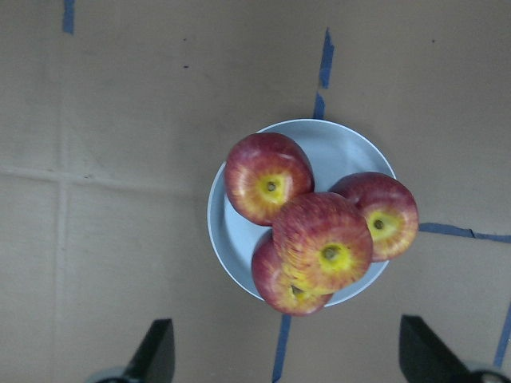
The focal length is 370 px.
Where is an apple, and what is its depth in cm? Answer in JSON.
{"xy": [268, 171], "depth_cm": 28.3}
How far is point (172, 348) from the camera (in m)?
0.14
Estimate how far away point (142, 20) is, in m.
0.33
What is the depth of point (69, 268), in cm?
37.4
